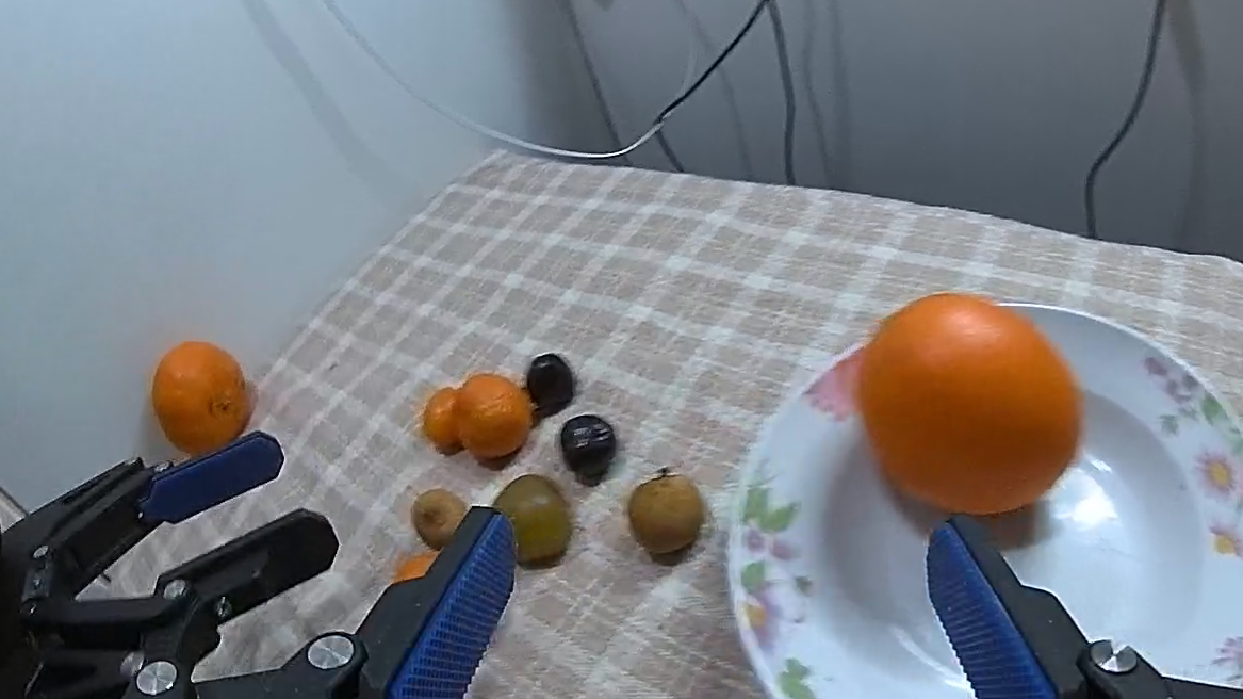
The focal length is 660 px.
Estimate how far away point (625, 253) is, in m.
0.364
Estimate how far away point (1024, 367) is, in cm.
17.0
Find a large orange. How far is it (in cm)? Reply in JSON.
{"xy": [967, 400], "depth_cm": 17.1}
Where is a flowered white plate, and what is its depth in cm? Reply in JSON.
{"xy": [1157, 534], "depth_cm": 17.5}
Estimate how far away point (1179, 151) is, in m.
0.357
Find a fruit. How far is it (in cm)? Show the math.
Position in the image: (541, 520)
Endpoints: (518, 477), (556, 560)
Span in the image = √((556 − 518)² + (560 − 477)²) = 91 px
Physical span ≈ 3.4 cm
Depth = focal length × physical span / span in the image = 660 × 3.4 / 91 = 24.7 cm
